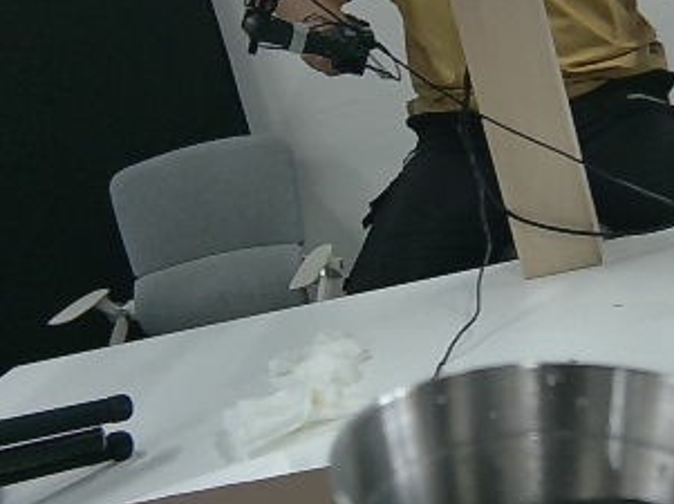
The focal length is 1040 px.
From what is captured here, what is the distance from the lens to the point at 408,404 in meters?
0.280

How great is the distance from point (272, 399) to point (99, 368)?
0.415 metres

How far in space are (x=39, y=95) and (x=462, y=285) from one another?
5.190 ft

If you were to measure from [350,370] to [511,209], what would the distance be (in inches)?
10.87

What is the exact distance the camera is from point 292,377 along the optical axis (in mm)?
1084

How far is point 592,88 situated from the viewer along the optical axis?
4.956 feet

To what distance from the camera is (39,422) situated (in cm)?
98.6

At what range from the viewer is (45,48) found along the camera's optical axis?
8.194 feet

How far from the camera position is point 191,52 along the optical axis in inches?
96.38

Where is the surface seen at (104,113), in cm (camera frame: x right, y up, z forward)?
(-53.9, 32.5, 251.3)

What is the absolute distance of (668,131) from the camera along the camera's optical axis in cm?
144.6

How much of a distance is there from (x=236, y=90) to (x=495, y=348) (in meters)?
1.581

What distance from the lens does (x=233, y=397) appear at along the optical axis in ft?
3.635

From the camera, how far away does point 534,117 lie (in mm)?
1148

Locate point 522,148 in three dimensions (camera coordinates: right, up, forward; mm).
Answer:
(209, 116, 1159)

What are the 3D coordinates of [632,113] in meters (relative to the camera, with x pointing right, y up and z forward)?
(0.429, 0.202, 1.474)
